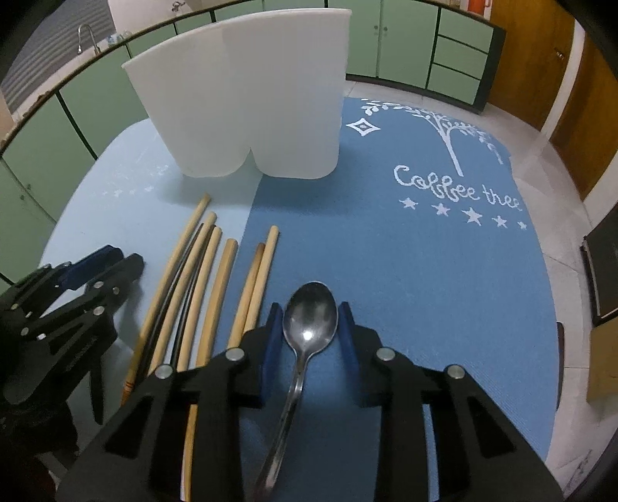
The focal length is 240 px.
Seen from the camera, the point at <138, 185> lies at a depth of 19.3 cm.
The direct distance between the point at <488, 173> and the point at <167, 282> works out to 29.0 cm.
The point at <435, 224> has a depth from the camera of 14.9 cm.
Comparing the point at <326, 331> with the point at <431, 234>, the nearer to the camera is the point at <326, 331>.
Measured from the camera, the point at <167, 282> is 13.6 cm away.
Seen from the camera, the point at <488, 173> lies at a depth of 17.5 cm.
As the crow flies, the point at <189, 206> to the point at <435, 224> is 18.7 cm.
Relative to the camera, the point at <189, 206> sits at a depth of 17.0 cm.
